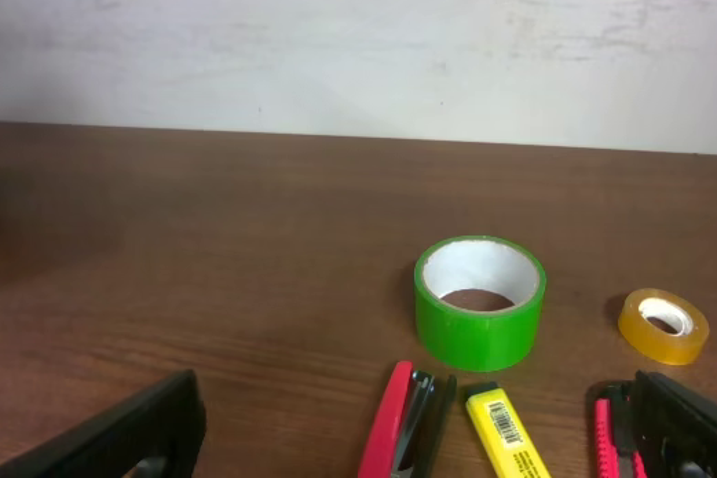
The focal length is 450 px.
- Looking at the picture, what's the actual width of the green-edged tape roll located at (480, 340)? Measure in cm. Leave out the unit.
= 8.0
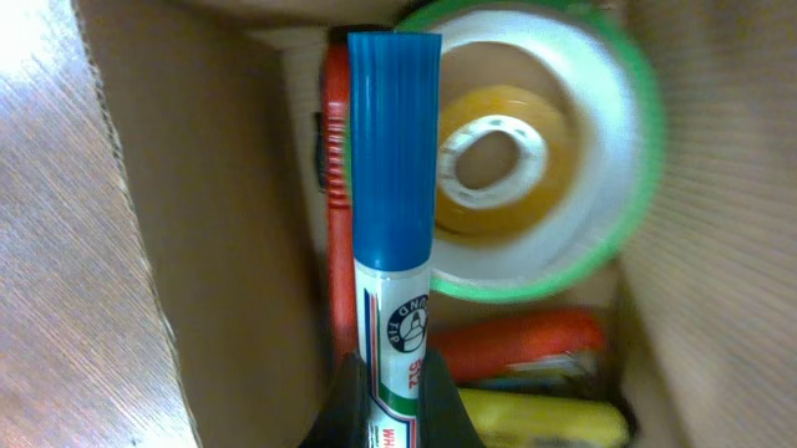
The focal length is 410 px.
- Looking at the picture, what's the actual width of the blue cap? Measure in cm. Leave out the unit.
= 1.4
